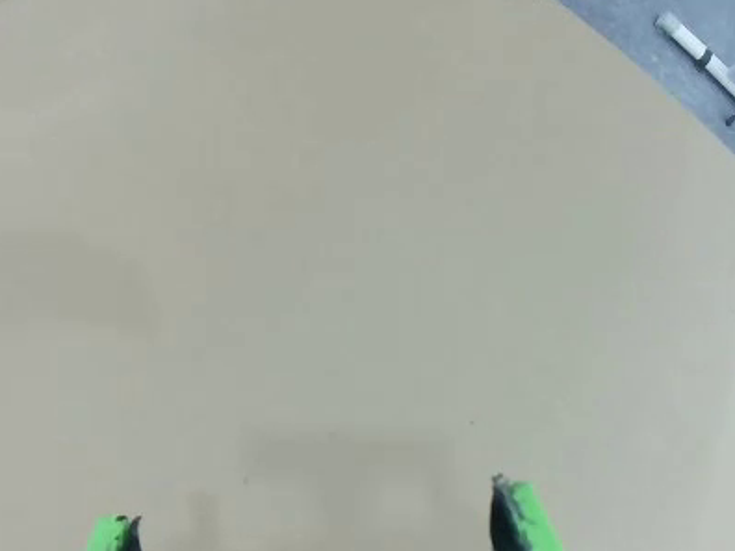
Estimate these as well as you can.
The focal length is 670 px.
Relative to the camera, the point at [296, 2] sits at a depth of 30.4cm.
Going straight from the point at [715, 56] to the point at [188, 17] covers 156.5cm.
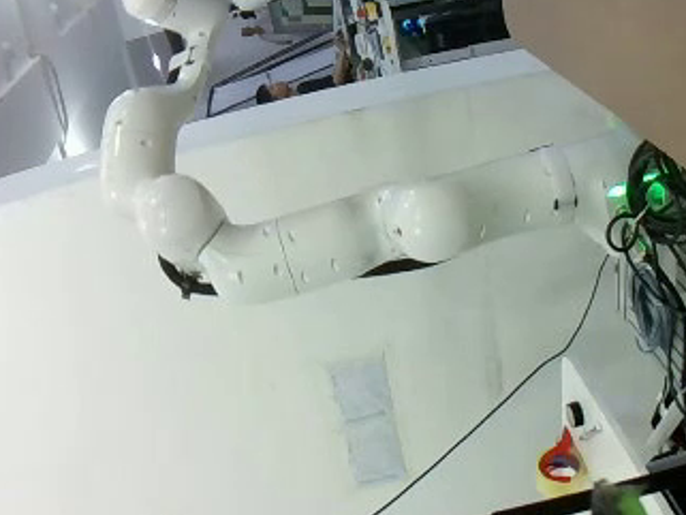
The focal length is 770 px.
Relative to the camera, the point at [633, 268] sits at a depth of 116.9cm.
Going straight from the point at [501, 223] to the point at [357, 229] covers 19.3cm.
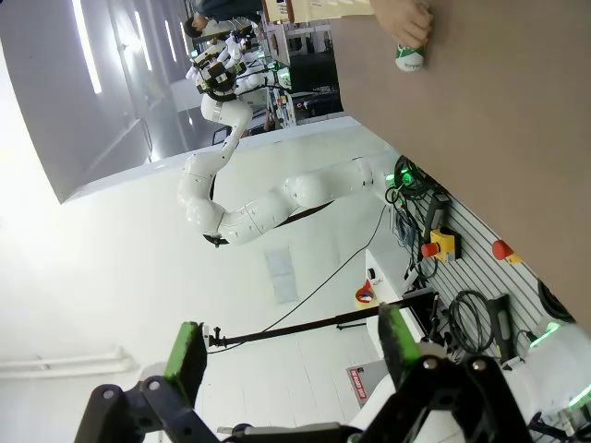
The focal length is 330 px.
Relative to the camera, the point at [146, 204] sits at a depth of 211.1cm.
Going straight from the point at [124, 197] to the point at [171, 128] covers 408.0cm.
